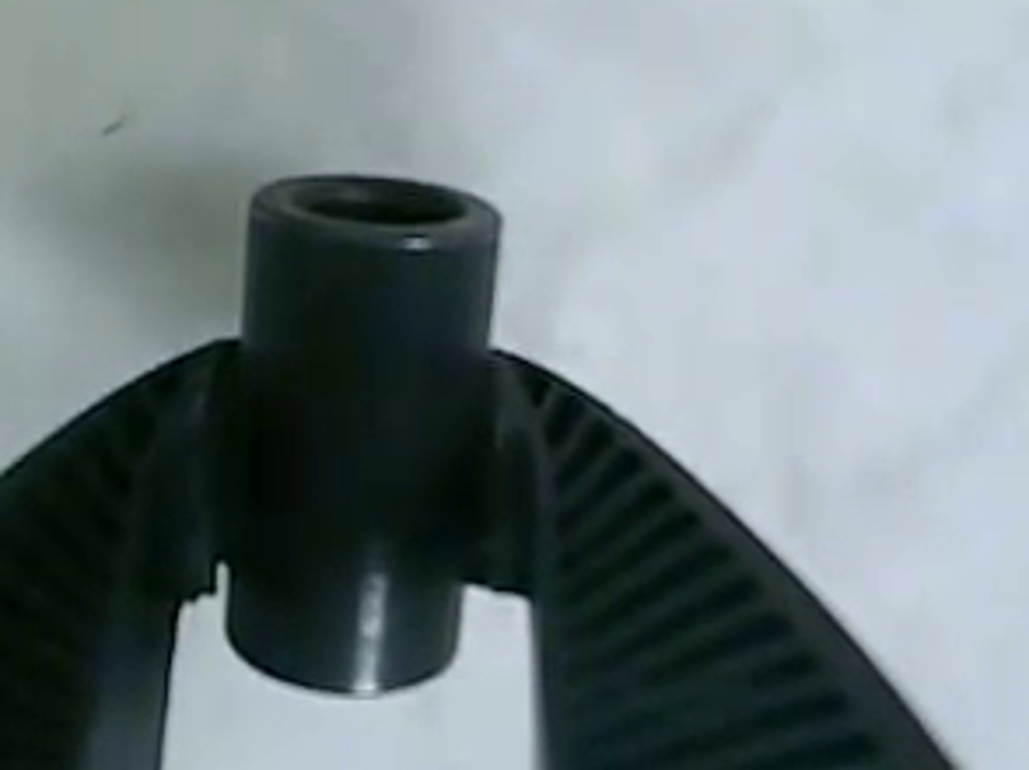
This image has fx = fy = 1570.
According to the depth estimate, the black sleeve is 11.5 cm from the camera.
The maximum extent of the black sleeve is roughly 4.0 cm.
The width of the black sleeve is 2.0 cm.
